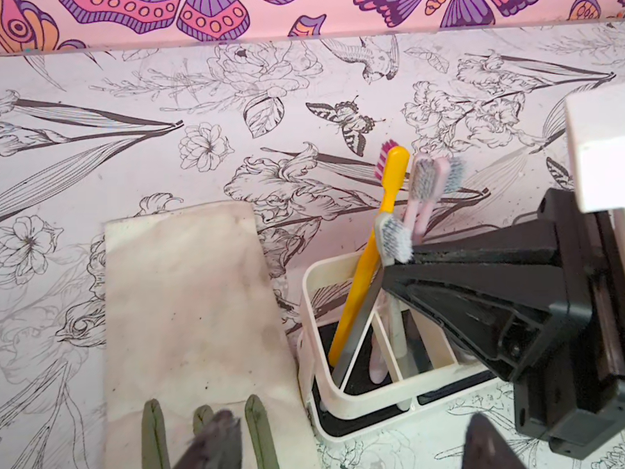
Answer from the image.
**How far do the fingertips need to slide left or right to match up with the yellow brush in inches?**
That's 0.9 inches to the right.

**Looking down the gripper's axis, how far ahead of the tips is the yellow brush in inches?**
5.7 inches or so.

